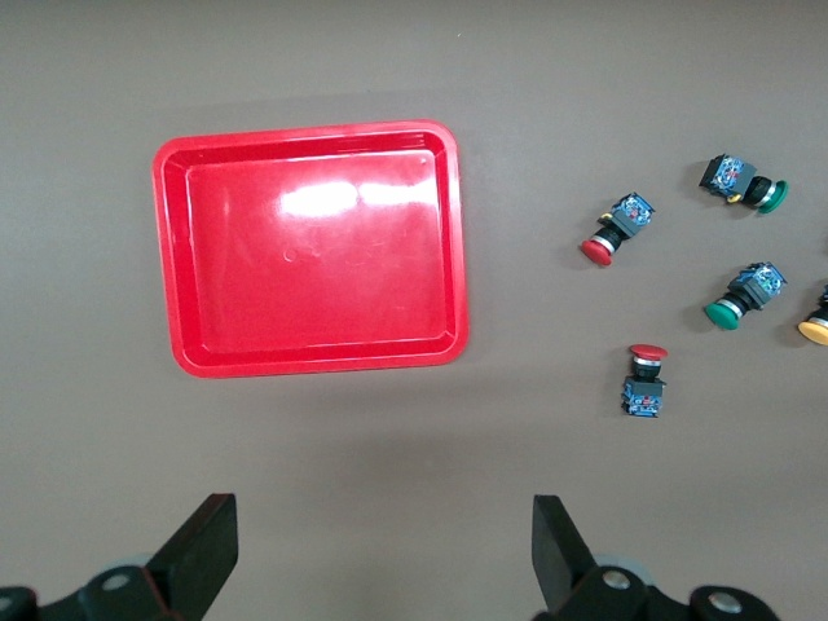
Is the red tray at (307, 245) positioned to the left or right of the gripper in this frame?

In this image, the red tray at (307, 245) sits on the gripper's left.

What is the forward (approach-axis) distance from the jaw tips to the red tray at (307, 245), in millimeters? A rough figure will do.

The axial distance from the jaws to the red tray at (307, 245) is 415 millimetres.

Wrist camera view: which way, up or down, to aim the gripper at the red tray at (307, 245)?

As shown by the wrist cam, the gripper reaches the red tray at (307, 245) in aim by moving up.

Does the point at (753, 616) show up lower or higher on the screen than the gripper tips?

The point at (753, 616) is lower in the picture.

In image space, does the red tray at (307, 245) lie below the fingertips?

No.

